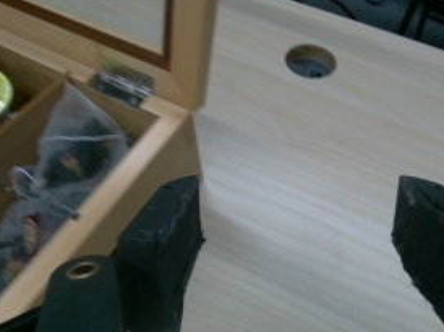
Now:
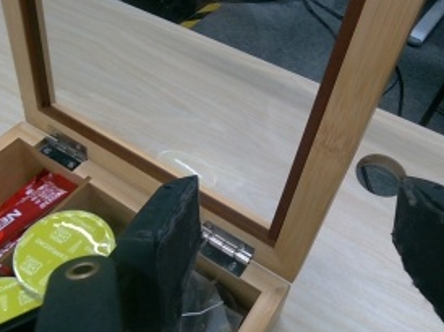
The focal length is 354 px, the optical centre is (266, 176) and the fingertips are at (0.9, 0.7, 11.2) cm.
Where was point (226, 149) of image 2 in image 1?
out of view
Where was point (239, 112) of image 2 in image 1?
out of view
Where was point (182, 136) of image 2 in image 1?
out of view
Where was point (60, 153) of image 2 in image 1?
out of view
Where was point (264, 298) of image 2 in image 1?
[163, 122]
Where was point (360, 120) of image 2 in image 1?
out of view
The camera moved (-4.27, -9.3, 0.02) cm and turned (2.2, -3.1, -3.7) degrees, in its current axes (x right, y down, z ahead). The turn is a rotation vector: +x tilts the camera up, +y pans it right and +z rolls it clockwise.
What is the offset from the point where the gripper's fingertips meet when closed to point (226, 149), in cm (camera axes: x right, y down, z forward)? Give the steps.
Same point in image 1: out of view, so can't triangulate
Depth by eye ~ 19.7 cm
Right of the camera = (x - centre x) * depth / focal length = (226 - 266) * 19.7 / 354 = -2.2 cm
Down from the camera = (y - centre y) * depth / focal length = (149 - 176) * 19.7 / 354 = -1.5 cm
From the fingertips = (right, down, depth) - fingertips = (-2.2, -1.5, 19.7) - (0.9, 0.7, 11.2) = (-3.1, -2.2, 8.5) cm
Between the fingers? no
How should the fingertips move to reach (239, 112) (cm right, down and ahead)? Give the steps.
Same point in image 1: out of view, so can't triangulate
Depth by eye ~ 18.9 cm
Right of the camera = (x - centre x) * depth / focal length = (239 - 266) * 18.9 / 354 = -1.4 cm
Down from the camera = (y - centre y) * depth / focal length = (112 - 176) * 18.9 / 354 = -3.4 cm
From the fingertips = (right, down, depth) - fingertips = (-1.4, -3.4, 18.9) - (0.9, 0.7, 11.2) = (-2.3, -4.1, 7.7) cm
Between the fingers? no
